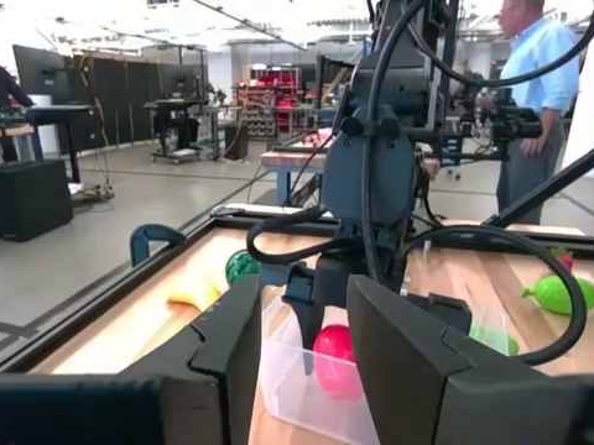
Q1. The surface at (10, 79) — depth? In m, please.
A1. 3.17 m

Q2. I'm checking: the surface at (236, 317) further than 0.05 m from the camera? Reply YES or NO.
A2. YES

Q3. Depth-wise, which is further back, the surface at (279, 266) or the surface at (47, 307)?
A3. the surface at (47, 307)

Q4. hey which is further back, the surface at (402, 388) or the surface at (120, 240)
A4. the surface at (120, 240)

